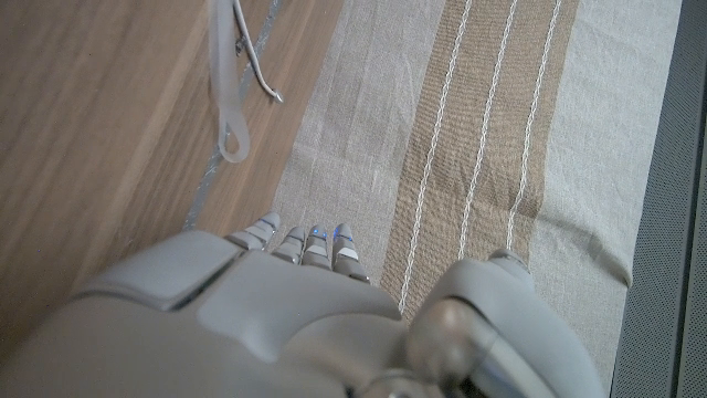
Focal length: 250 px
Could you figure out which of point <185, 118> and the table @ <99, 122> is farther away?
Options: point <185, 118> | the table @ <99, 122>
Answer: point <185, 118>
